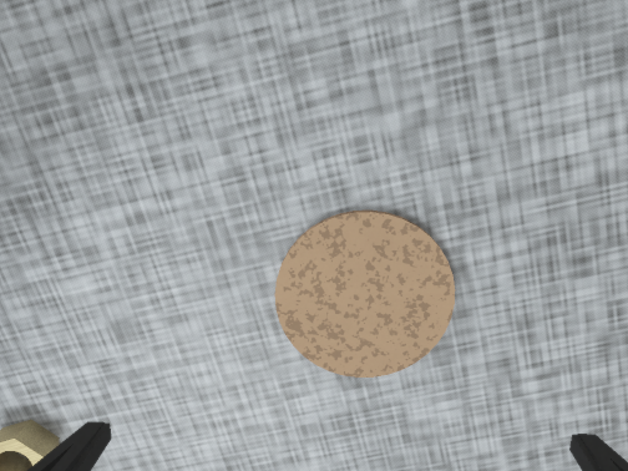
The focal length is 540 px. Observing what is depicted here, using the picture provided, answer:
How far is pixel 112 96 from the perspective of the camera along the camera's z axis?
251 mm

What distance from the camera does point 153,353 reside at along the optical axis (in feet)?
0.948

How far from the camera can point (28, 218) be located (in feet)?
0.886

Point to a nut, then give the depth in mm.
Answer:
(21,441), 290 mm

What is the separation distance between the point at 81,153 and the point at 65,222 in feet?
0.118

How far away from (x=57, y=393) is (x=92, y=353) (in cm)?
3.4

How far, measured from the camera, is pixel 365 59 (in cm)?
24.1

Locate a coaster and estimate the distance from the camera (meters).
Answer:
(364, 293), 0.269 meters

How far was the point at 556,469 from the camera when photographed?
0.299 metres

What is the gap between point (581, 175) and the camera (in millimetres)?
251

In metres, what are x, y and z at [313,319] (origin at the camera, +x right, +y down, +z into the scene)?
(0.000, 0.043, 0.274)

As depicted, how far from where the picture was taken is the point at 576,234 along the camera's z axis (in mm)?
259

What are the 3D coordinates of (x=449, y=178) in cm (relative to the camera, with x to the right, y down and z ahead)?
(6.4, -2.7, 25.4)

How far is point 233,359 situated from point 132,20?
0.170 meters

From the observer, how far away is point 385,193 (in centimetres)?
25.8

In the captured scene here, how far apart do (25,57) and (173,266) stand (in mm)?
113
